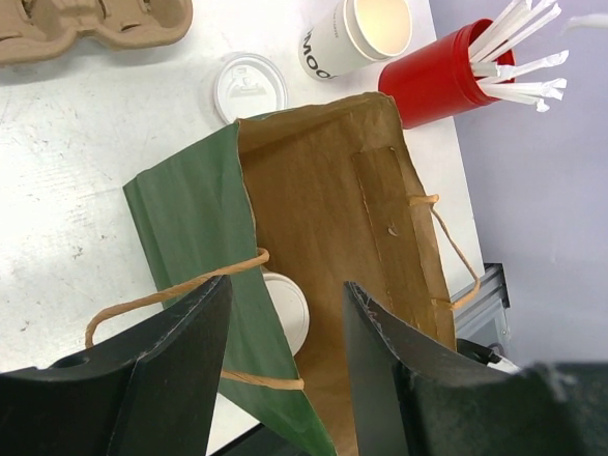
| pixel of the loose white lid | [249, 87] |
